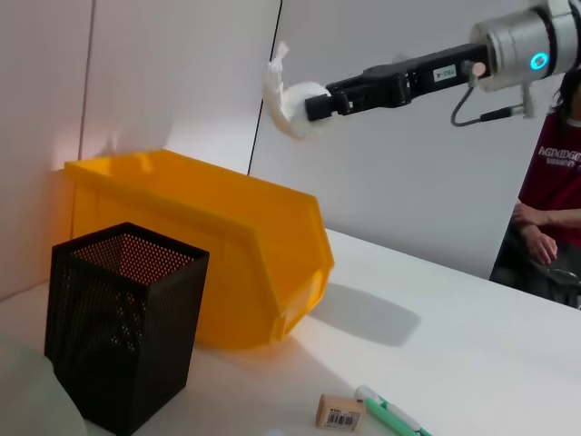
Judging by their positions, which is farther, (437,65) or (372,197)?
(372,197)

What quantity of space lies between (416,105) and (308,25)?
200mm

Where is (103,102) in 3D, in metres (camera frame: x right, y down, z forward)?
(-0.169, -0.111, 0.521)

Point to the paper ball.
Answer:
(293,90)

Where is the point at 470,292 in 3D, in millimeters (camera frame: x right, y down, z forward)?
(246, 94, 734)

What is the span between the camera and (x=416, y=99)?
2.640 ft

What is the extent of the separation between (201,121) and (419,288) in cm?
35.3

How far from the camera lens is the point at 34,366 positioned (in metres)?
0.32

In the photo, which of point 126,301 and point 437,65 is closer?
point 126,301

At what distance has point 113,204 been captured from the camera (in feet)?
1.54

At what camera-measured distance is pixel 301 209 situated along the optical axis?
1.787 ft

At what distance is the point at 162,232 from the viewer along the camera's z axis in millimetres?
460

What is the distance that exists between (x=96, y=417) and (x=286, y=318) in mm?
163

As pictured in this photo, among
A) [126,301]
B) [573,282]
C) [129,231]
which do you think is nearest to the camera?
[126,301]

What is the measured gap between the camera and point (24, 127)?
441 millimetres

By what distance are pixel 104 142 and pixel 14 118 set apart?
0.379 ft

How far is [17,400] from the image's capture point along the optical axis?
0.30 meters

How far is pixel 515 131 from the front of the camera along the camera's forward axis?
77.2cm
